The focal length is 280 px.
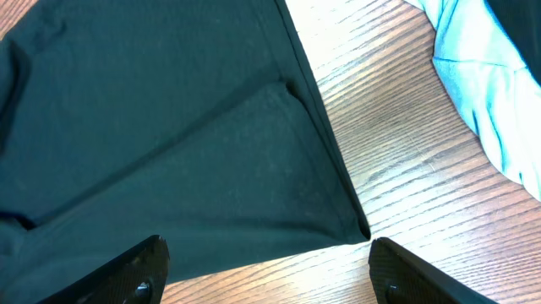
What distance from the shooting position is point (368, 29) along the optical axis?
20.1cm

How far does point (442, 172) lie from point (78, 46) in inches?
13.79

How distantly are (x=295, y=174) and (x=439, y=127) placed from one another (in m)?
0.123

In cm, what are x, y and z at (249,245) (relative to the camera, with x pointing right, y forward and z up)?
(-1.9, 29.2, -10.1)

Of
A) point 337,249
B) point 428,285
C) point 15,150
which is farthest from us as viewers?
point 15,150

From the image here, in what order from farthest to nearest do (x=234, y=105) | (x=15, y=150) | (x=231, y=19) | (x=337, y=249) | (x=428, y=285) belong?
1. (x=15, y=150)
2. (x=337, y=249)
3. (x=234, y=105)
4. (x=231, y=19)
5. (x=428, y=285)

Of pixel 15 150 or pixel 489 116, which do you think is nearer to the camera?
pixel 489 116

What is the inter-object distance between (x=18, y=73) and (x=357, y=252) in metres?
0.399

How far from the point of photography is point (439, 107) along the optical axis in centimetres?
20.7

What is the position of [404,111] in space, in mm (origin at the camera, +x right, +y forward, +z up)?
(107, 214, 31)

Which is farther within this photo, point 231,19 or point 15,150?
point 15,150

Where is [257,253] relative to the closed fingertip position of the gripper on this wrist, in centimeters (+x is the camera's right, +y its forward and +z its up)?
(-1.1, 19.9, -7.6)

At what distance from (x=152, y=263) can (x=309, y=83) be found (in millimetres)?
180

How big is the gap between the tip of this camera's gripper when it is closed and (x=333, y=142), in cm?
15.8

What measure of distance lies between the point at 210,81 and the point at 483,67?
0.203 metres

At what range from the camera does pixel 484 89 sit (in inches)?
7.11

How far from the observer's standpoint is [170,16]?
0.233m

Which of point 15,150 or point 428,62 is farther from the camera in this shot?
point 15,150

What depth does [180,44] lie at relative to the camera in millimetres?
239

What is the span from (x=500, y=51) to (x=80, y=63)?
1.141 feet

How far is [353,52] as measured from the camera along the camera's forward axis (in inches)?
8.22

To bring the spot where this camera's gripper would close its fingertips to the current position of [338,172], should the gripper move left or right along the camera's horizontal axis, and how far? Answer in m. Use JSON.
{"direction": "right", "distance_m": 0.063}

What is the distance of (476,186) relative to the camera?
8.66 inches

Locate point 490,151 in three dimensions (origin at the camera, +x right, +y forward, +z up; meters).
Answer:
(0.163, 0.198, -0.001)

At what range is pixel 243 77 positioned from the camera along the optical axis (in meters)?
0.235

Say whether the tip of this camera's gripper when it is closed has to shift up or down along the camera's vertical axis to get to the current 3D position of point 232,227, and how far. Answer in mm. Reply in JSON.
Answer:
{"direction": "down", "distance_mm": 46}

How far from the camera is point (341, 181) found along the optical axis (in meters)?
0.245
